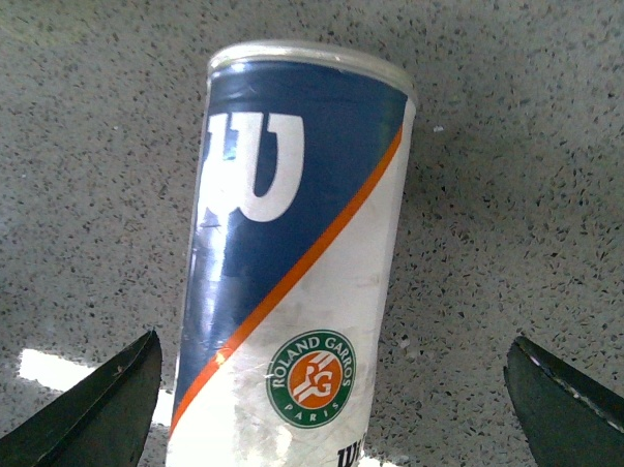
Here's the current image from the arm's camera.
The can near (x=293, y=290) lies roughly 1.9 cm from the fingertips.
